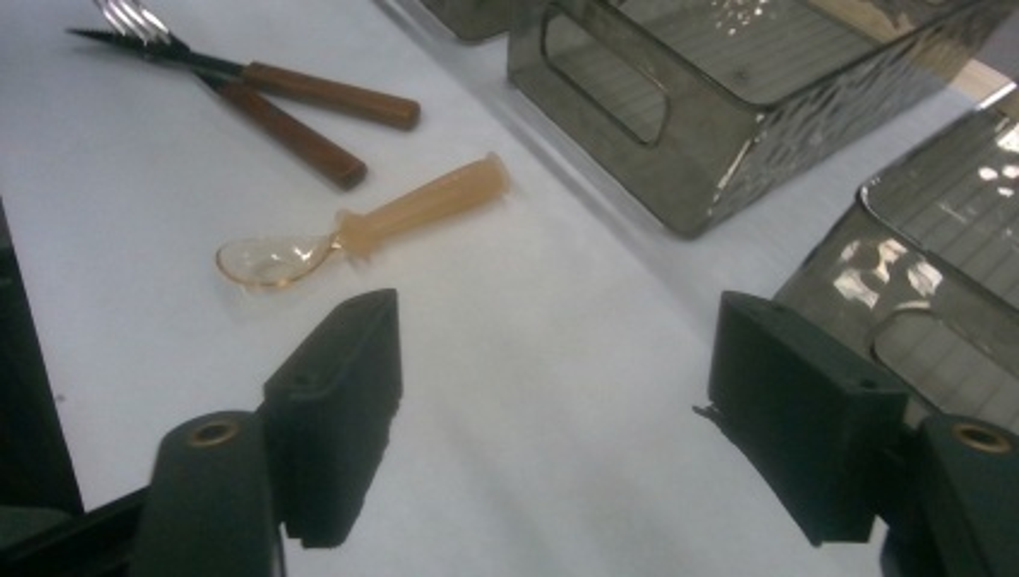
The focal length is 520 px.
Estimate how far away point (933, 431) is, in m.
0.062
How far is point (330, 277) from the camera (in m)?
0.221
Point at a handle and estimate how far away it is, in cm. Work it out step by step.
Pixel: (380, 106)
Endpoints: (244, 70), (416, 117)
Apparent span = √((416 − 244)² + (117 − 70)²) = 178 px
True span ≈ 9.8 cm
Depth = focal length × true span ÷ apparent span = 520 × 9.8 ÷ 178 = 28.6 cm
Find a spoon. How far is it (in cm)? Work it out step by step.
Pixel: (270, 260)
Endpoints: (228, 274), (508, 179)
Apparent span = √((508 − 228)² + (274 − 179)²) = 296 px
True span ≈ 12.9 cm
Depth = focal length × true span ÷ apparent span = 520 × 12.9 ÷ 296 = 22.7 cm
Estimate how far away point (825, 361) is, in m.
0.073
